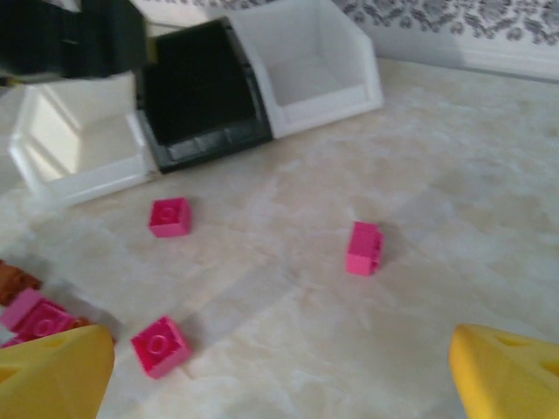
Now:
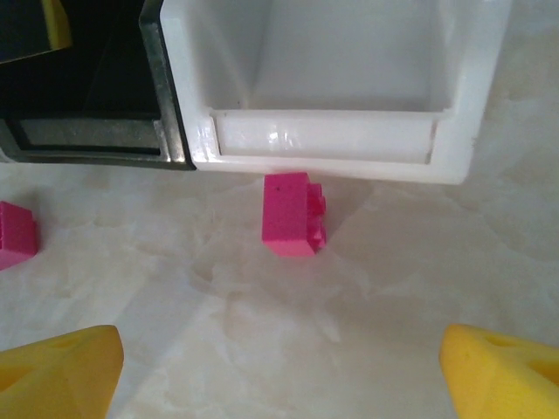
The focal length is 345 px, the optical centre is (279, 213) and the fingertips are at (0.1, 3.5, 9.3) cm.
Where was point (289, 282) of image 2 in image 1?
[346, 291]
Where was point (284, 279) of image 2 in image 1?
[343, 289]
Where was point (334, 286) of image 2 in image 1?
[373, 300]
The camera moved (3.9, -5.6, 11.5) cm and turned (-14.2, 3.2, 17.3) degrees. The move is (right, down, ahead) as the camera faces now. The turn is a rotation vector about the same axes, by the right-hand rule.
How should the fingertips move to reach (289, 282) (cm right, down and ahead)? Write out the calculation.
Match in image 1: (346, 291)
Lens distortion: small
With the camera's turn undone = (346, 291) rotated by (14.2, -3.2, -17.3) degrees = (332, 185)
Parallax in y = 185 - 282 = -97 px
Pixels from centre = 185 - 213 = -28 px
Depth = (focal length * move down - pixels from centre * move ahead) / parallax = (345 * (-5.6) - (-28) * 11.5) / (-97) = (-1932 - (-322)) / (-97) = -1610 / (-97) = 16.6 cm
Right of the camera = (x - centre x) * depth / focal length = (289 - 279) * 16.6 / 345 = 0.5 cm
Down from the camera = (y - centre y) * depth / focal length = (282 - 213) * 16.6 / 345 = 3.3 cm
Offset = (right, down, depth) - fingertips = (0.5, 3.3, 16.6) - (0.1, 3.5, 9.3) = (0.4, -0.2, 7.3) cm
Would the fingertips close on that exact spot? no
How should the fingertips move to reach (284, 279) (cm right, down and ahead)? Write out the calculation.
Match in image 1: (343, 289)
Lens distortion: small
With the camera's turn undone = (343, 289) rotated by (14.2, -3.2, -17.3) degrees = (329, 184)
Parallax in y = 184 - 279 = -95 px
Pixels from centre = 184 - 213 = -29 px
Depth = (focal length * move down - pixels from centre * move ahead) / parallax = (345 * (-5.6) - (-29) * 11.5) / (-95) = (-1932 - (-333.5)) / (-95) = -1598.5 / (-95) = 16.8 cm
Right of the camera = (x - centre x) * depth / focal length = (284 - 279) * 16.8 / 345 = 0.2 cm
Down from the camera = (y - centre y) * depth / focal length = (279 - 213) * 16.8 / 345 = 3.2 cm
Offset = (right, down, depth) - fingertips = (0.2, 3.2, 16.8) - (0.1, 3.5, 9.3) = (0.1, -0.3, 7.5) cm
Would the fingertips close on that exact spot? no
